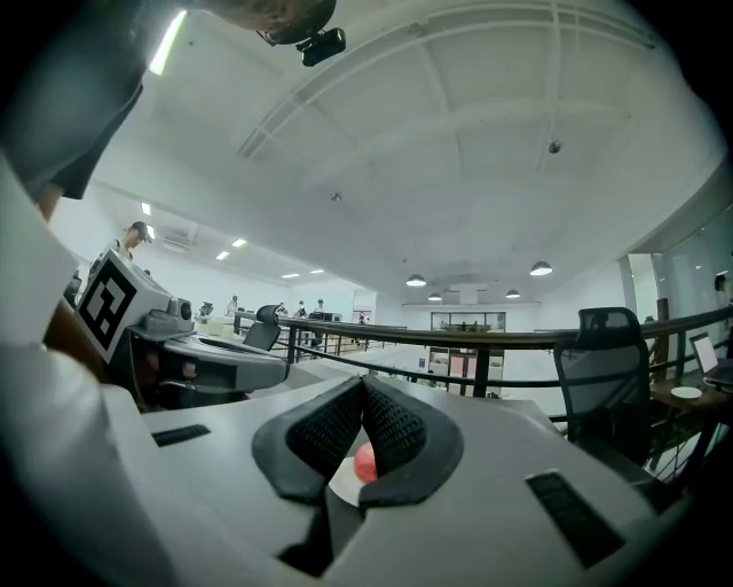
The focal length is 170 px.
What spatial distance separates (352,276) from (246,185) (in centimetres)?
299.4

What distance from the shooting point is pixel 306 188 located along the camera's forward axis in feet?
9.618

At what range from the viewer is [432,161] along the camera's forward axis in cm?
229.0

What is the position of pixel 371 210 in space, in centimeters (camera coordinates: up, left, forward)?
(169.6, -10.7, 352.8)

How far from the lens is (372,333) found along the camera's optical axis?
976 millimetres

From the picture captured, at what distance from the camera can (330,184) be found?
113.01 inches

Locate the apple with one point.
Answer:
(363, 463)

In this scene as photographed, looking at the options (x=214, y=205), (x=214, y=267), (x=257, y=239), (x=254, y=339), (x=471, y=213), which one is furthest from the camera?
(x=214, y=267)

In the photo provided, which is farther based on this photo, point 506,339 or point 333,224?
point 333,224

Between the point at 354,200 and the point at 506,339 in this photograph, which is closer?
the point at 506,339

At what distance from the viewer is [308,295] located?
5.949 m

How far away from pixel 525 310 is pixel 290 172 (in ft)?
24.647

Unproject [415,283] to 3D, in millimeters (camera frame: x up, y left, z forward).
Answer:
(149, -1201, 4218)

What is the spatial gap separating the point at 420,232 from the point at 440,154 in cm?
203.8

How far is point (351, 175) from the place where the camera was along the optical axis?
8.866 feet

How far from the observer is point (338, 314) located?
494.6cm

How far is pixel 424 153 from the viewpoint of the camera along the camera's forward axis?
2175mm

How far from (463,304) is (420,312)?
150.3 centimetres

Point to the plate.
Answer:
(343,484)
